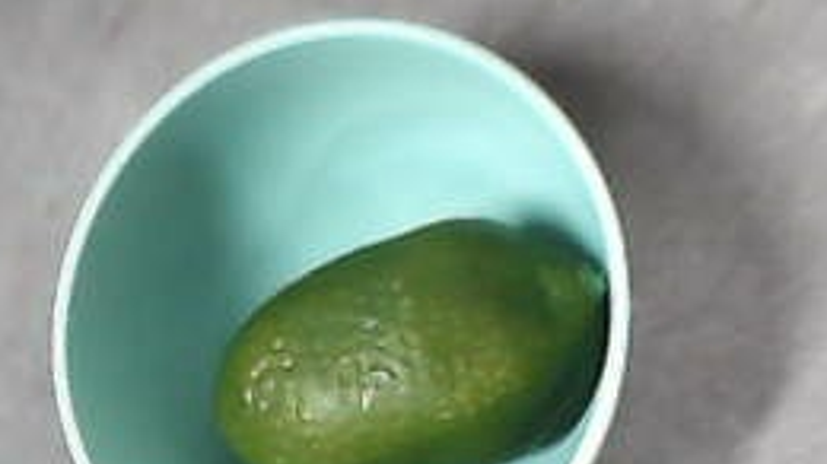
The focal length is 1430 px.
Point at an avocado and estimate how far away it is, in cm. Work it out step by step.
Pixel: (405, 360)
Endpoints: (220, 433), (606, 295)
Span in pixels = √((606 - 220)² + (433 - 295)²) = 410 px
True span ≈ 8.3 cm
Distance = focal length · true span / span in pixels = 1430 · 8.3 / 410 = 28.9 cm
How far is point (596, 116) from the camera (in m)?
0.324
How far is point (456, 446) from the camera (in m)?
0.273
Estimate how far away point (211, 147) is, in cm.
30.9
